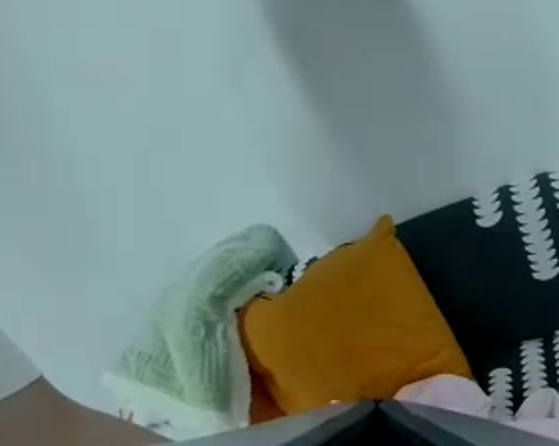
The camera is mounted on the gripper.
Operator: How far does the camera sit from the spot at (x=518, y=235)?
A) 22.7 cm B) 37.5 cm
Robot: B
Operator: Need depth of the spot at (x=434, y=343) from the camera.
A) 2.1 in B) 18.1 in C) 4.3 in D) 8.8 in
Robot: B
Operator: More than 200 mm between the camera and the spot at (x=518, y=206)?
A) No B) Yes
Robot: B
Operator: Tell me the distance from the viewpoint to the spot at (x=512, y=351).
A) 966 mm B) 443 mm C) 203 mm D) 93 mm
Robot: B
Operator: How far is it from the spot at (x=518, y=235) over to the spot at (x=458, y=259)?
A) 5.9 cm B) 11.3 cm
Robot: B
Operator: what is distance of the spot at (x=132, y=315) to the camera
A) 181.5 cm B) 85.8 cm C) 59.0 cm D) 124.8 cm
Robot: D
